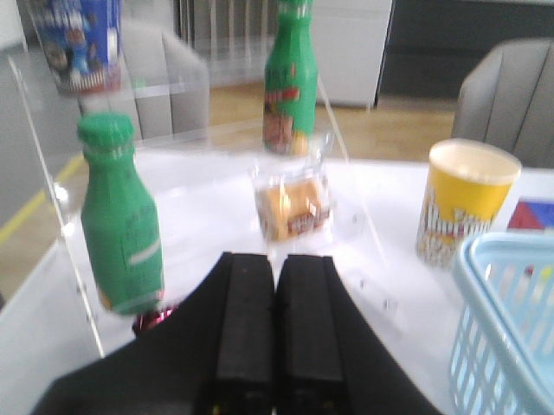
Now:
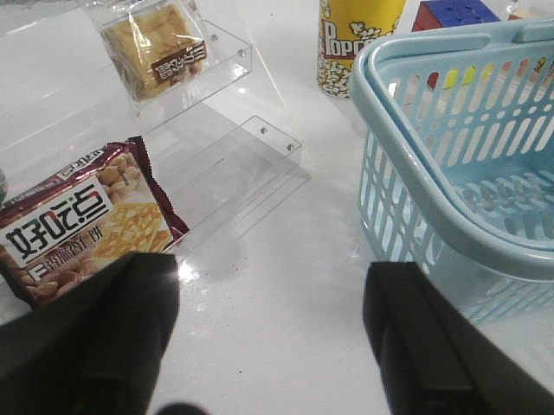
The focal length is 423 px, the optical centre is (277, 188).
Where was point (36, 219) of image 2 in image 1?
hidden
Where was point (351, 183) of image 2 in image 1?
[442, 351]
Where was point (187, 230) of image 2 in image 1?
hidden
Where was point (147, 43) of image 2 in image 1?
[288, 203]
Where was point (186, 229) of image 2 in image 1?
hidden
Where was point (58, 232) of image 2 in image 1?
hidden
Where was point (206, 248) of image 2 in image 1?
hidden
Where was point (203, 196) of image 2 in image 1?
hidden
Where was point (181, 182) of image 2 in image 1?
hidden
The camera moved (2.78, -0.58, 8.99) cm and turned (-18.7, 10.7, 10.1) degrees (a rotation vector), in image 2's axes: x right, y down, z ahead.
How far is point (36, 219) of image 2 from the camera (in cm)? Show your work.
Match in image 1: hidden, so can't triangulate
Estimated depth: about 31.2 cm
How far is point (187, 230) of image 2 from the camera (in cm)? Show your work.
Match in image 1: hidden, so can't triangulate
Estimated depth: about 43.6 cm
